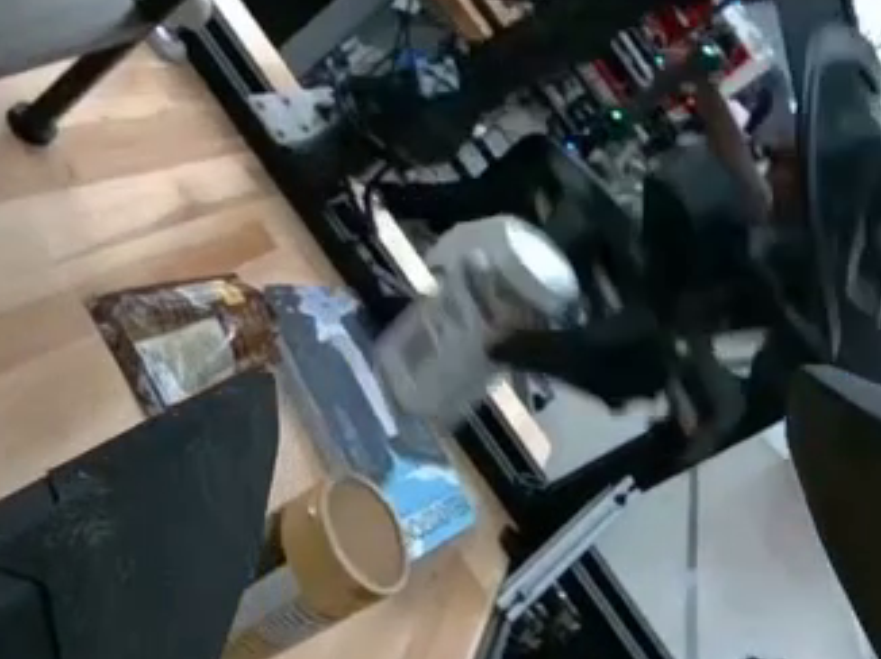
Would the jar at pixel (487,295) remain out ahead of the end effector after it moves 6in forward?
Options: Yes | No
Yes
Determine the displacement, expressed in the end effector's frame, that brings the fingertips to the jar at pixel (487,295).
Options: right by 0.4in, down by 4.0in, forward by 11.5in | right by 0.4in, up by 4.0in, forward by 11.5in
right by 0.4in, down by 4.0in, forward by 11.5in
